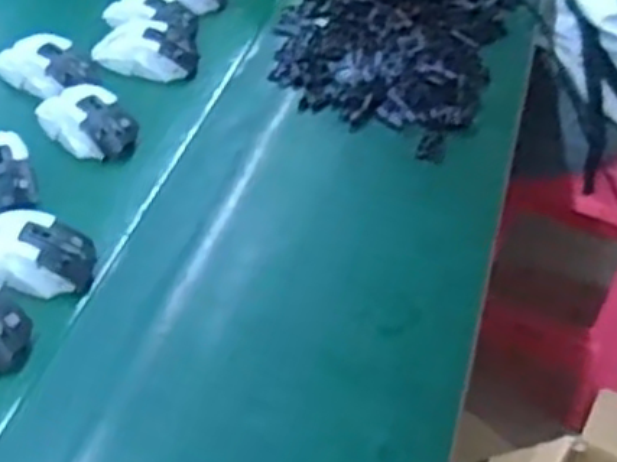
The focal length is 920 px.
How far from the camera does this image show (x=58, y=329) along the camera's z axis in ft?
2.25

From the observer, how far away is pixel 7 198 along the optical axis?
2.562ft

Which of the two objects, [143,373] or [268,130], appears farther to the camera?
[268,130]

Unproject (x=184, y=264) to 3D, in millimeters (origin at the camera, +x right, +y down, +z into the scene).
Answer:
(-107, 29, 772)

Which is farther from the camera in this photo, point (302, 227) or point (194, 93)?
point (194, 93)

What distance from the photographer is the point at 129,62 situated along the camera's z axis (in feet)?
3.24

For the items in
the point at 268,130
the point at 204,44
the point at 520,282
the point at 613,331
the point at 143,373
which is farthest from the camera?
the point at 520,282

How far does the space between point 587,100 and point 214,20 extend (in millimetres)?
507

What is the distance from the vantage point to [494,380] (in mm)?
1278

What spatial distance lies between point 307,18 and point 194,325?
0.49 metres

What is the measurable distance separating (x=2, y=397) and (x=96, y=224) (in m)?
0.20

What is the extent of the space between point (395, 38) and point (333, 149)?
0.20 meters

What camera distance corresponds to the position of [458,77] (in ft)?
3.35

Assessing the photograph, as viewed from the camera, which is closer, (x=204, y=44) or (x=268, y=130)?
(x=268, y=130)

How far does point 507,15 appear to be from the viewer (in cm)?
118.5

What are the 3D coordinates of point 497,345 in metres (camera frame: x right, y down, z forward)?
(0.258, 0.165, 1.343)

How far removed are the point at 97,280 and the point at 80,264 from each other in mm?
19

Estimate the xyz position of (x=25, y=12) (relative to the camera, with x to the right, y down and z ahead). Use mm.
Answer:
(-346, -265, 1103)

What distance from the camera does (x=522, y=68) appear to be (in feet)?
3.59

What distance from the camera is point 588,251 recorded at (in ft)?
5.66

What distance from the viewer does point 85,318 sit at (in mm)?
703

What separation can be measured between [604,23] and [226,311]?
2.549 ft

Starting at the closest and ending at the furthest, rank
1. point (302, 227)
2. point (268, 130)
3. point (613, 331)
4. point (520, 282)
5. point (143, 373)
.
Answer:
point (143, 373) < point (302, 227) < point (268, 130) < point (613, 331) < point (520, 282)
